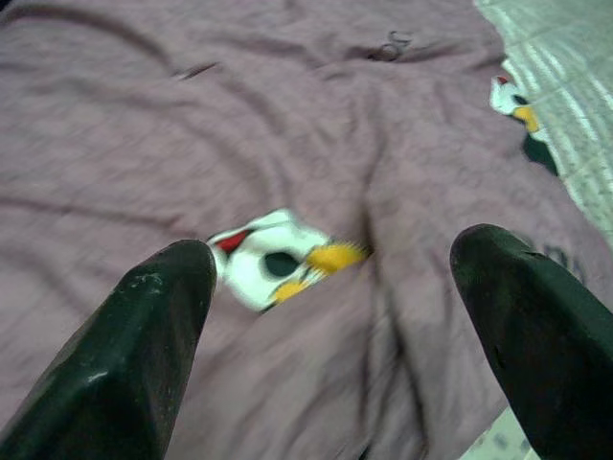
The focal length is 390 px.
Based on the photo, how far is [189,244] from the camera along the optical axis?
9.8 cm

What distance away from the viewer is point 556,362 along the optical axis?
64mm

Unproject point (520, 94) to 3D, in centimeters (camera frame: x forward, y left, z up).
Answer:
(42.2, -22.9, 14.6)

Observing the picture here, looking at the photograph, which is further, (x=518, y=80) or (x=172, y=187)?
(x=518, y=80)

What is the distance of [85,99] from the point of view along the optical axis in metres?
0.259

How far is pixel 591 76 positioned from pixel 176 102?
593 millimetres

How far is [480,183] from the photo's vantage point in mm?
248

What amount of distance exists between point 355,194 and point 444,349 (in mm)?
120

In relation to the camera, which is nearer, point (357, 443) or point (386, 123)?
point (357, 443)

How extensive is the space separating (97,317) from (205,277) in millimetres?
35

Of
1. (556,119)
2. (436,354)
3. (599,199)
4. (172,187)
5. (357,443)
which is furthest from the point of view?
(556,119)

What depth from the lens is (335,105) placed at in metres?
0.320

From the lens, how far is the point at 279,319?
0.169m

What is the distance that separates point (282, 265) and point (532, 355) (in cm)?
15.4

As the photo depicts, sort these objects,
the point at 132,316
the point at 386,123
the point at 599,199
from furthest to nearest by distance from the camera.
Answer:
the point at 599,199, the point at 386,123, the point at 132,316

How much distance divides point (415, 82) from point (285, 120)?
0.512 ft

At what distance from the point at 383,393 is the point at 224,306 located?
3.31 inches

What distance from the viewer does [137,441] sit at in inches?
2.40

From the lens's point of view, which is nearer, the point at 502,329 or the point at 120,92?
the point at 502,329

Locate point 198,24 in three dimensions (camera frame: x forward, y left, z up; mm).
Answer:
(330, 94, 173)

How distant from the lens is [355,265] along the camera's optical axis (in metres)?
0.197

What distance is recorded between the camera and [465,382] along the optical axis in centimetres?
17.2

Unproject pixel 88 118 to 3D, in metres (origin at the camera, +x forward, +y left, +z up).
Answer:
(0.250, 0.142, 0.071)
